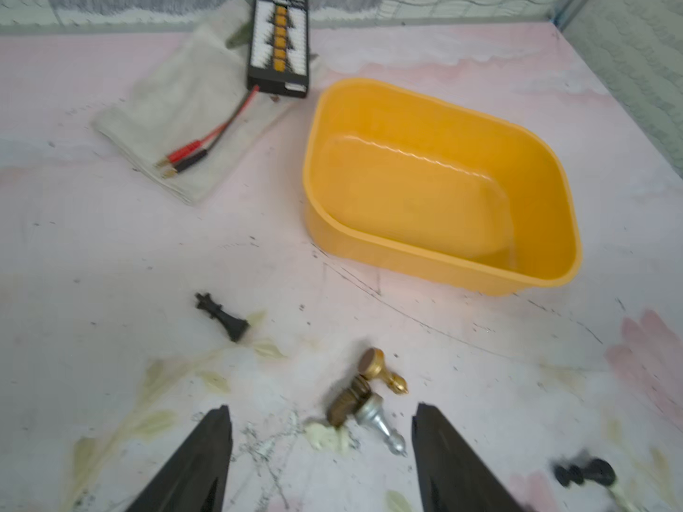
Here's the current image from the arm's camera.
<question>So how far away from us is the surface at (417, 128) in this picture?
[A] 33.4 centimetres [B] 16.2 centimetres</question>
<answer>A</answer>
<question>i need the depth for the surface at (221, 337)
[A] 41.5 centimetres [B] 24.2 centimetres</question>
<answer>B</answer>
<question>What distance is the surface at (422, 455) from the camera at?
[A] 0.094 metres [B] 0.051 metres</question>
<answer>A</answer>
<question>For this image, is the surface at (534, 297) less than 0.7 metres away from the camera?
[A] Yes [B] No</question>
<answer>A</answer>
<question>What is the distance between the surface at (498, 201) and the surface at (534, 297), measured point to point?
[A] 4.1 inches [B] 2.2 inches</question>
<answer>A</answer>
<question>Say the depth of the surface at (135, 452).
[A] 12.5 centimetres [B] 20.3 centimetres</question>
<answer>B</answer>
